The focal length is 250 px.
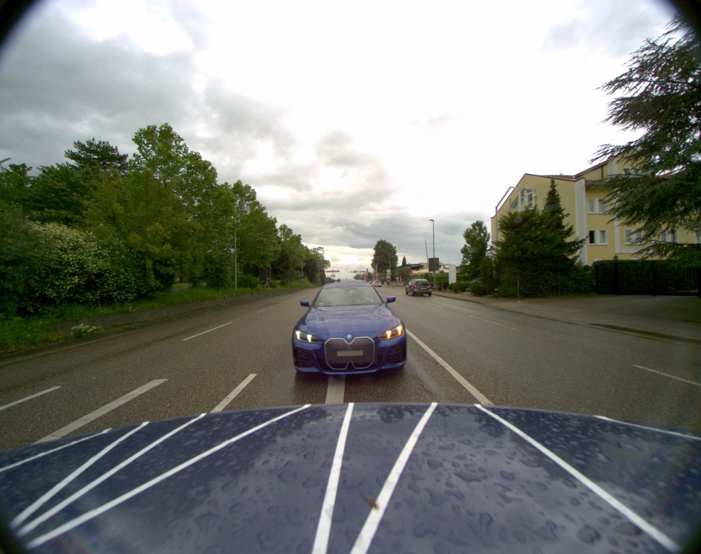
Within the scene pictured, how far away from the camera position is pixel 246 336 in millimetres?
7821

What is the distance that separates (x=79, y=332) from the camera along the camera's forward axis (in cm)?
750

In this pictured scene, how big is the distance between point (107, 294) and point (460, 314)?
47.2 ft

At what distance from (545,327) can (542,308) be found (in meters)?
5.84

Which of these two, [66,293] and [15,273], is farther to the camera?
[66,293]

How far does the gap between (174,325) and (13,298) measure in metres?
4.48

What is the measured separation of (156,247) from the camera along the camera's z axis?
36.7ft

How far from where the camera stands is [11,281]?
21.8 ft

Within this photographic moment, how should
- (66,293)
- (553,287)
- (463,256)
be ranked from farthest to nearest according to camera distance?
1. (463,256)
2. (553,287)
3. (66,293)

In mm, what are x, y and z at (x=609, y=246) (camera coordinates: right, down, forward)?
(26017, -3316, 24806)

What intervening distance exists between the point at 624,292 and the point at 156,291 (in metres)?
27.0

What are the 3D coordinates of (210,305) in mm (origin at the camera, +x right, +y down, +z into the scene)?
(-8877, 1638, 15453)

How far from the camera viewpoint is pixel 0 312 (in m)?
6.63

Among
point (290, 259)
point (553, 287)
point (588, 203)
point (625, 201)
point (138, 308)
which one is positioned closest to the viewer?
point (625, 201)

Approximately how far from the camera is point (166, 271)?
36.6 ft

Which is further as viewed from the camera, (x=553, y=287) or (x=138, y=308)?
(x=553, y=287)

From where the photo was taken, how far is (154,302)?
38.9 feet

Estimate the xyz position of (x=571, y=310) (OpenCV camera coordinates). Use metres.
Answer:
(10.36, 1.46, 11.60)

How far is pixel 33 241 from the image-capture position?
723 centimetres

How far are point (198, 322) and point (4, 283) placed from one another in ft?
18.0

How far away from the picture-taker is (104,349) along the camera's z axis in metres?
6.90

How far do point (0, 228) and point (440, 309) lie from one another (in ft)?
52.2

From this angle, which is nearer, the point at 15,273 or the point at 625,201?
the point at 15,273
